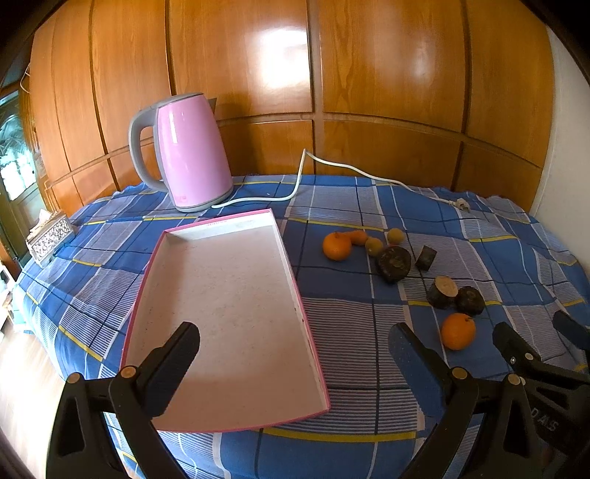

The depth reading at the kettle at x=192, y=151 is 36.1 cm.
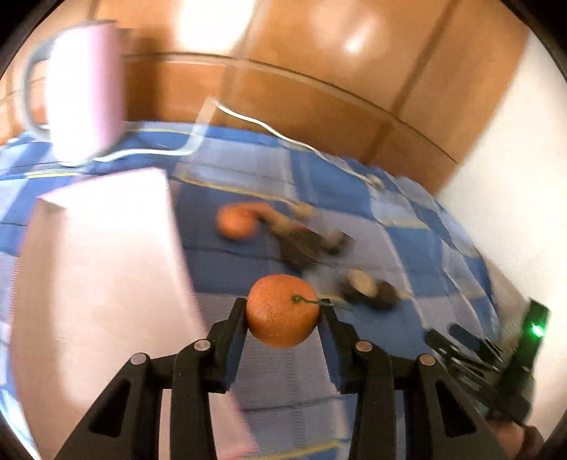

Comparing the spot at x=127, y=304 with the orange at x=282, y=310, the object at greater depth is the spot at x=127, y=304.
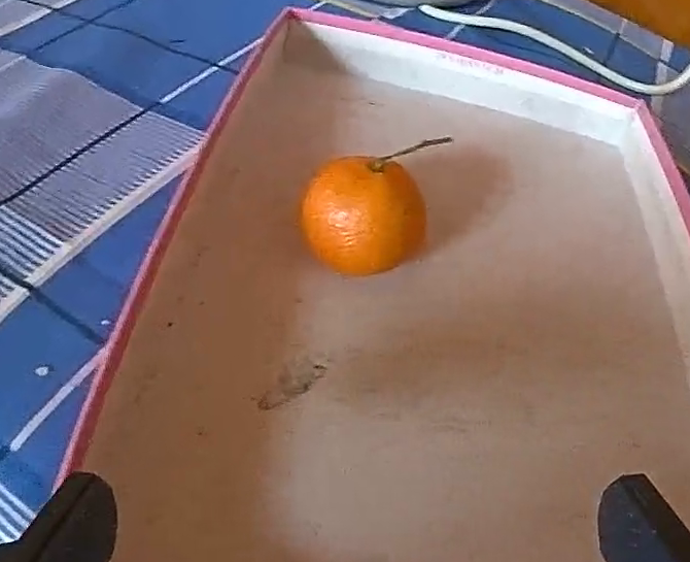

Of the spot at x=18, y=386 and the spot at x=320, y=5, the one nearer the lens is the spot at x=18, y=386.
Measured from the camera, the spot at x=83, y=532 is 9.1 cm away.
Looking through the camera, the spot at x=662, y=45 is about 43.6 cm away.
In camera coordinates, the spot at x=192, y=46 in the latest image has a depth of 30.6 cm.
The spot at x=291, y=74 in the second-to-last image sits 34.2 cm from the camera.
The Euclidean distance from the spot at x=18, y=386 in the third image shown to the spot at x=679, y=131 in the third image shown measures 37.0 cm.
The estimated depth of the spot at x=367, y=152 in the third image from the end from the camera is 48.6 cm.
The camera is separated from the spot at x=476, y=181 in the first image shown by 45.4 cm.
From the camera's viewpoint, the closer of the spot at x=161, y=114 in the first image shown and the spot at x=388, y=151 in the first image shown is the spot at x=161, y=114 in the first image shown.
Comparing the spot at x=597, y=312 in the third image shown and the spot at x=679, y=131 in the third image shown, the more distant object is the spot at x=679, y=131 in the third image shown.
